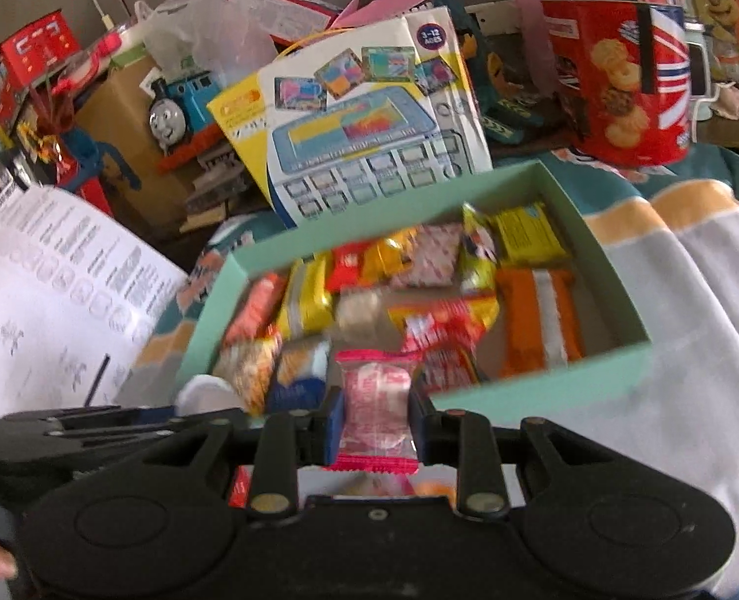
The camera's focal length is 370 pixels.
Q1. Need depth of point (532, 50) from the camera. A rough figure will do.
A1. It's about 19 inches away.

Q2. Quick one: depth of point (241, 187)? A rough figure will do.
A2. 25 inches, roughly.

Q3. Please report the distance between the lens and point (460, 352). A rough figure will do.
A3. About 10 inches from the camera.

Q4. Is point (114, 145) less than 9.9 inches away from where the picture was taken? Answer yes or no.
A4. No.

